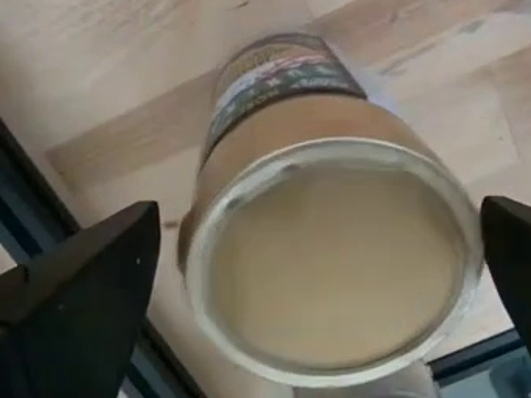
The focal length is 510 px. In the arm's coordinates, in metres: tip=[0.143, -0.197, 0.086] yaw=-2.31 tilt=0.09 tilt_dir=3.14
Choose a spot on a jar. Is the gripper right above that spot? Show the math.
Jar: at (322, 229)
Spot straight below the gripper: (316, 214)
Offset right in the image ~ 0.000 m
Offset up in the image ~ 0.005 m (as if seen from straight overhead; perspective puts the point's pixel below the landing spot)
Image right, in the arm's axes = (cos(yaw), sin(yaw)) = (cos(-2.31), sin(-2.31)) = (-0.674, -0.739)
Image up, in the arm's axes = (-sin(yaw), cos(yaw)) = (0.739, -0.674)
Move = offset right * image right + offset up * image up = 0.000 * (-0.674, -0.739) + 0.005 * (0.739, -0.674) = (0.004, -0.003) m
Target = tip + move = (0.143, -0.197) + (0.004, -0.003) = (0.147, -0.200) m
Distance to move = sqrt(0.004**2 + (-0.003)**2) = 0.005 m
Lined up (within 0.02 m)? 0.005 < 0.02, so yes
